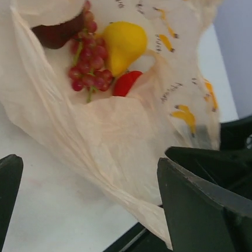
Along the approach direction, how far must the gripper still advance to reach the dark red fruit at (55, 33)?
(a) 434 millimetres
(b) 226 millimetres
b
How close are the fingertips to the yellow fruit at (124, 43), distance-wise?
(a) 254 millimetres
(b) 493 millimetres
a
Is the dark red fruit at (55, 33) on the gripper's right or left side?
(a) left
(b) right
a
